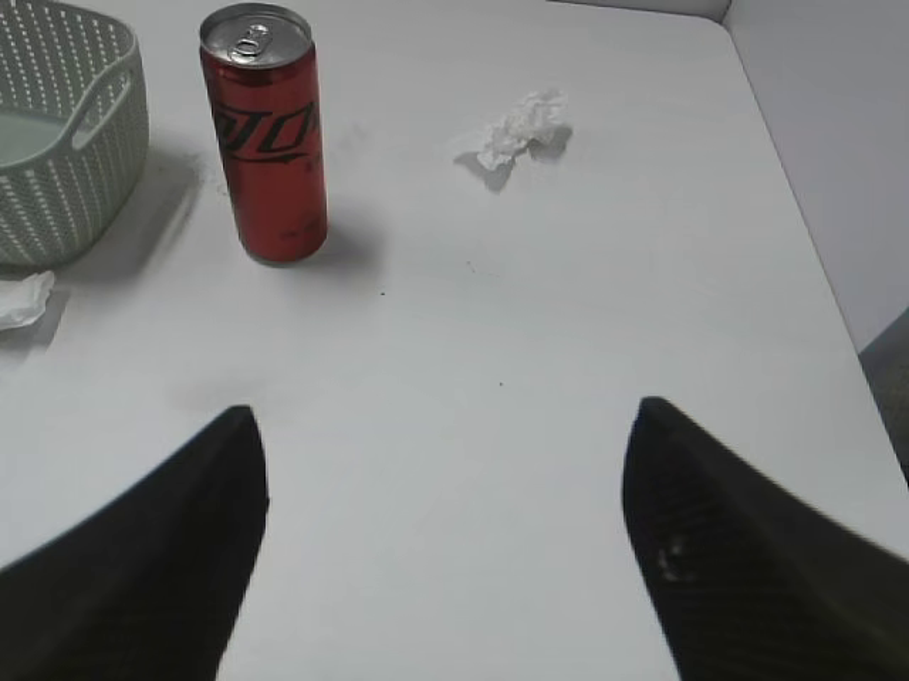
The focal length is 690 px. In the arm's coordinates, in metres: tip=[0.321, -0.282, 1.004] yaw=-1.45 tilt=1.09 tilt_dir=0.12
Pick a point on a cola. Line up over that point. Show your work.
Cola: at (269, 139)
Going straight down, the gripper lands: below the image
Gap right in the image ≈ -0.089 m
Gap up in the image ≈ 0.243 m
Image right, in the arm's axes = (cos(yaw), sin(yaw)) = (cos(-1.45), sin(-1.45)) = (0.121, -0.993)
Image up, in the arm's axes = (-sin(yaw), cos(yaw)) = (0.993, 0.121)
Move = gap right × image right + gap up × image up = -0.089 × (0.121, -0.993) + 0.243 × (0.993, 0.121) = (0.231, 0.118) m
New position = tip + move = (0.321, -0.282) + (0.231, 0.118) = (0.552, -0.164) m
Length of the move = √(0.231² + 0.118²) = 0.259 m
Lined up before the move (within 0.02 m)? 0.259 ≥ 0.02, so no
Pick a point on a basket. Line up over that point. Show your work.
Basket: at (64, 156)
Going straight down, the gripper lands: below the image
Gap right in the image ≈ -0.197 m
Gap up in the image ≈ 0.242 m
Image right, in the arm's axes = (cos(yaw), sin(yaw)) = (cos(-1.45), sin(-1.45)) = (0.121, -0.993)
Image up, in the arm's axes = (-sin(yaw), cos(yaw)) = (0.993, 0.121)
Move = gap right × image right + gap up × image up = -0.197 × (0.121, -0.993) + 0.242 × (0.993, 0.121) = (0.216, 0.225) m
New position = tip + move = (0.321, -0.282) + (0.216, 0.225) = (0.537, -0.057) m
Length of the move = √(0.216² + 0.225²) = 0.312 m
Lined up before the move (within 0.02 m)? 0.312 ≥ 0.02, so no
